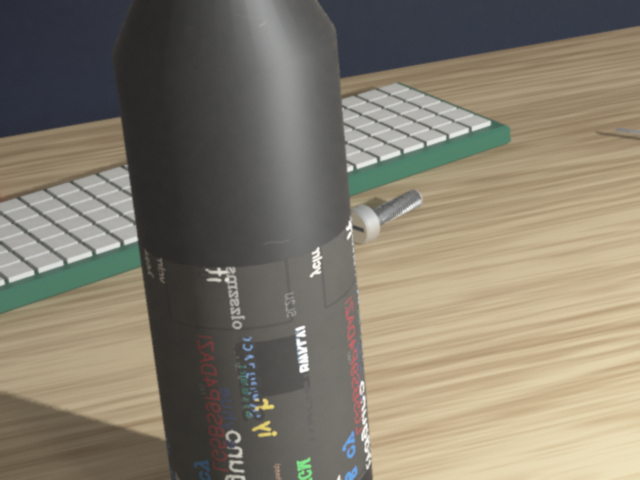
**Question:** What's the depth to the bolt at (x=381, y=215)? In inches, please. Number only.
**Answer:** 41.2

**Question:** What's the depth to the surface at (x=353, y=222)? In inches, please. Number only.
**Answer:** 40.9

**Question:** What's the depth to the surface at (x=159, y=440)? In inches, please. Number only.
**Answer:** 33.5

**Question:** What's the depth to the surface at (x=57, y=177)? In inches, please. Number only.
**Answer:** 46.8

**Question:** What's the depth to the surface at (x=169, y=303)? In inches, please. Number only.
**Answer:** 26.9

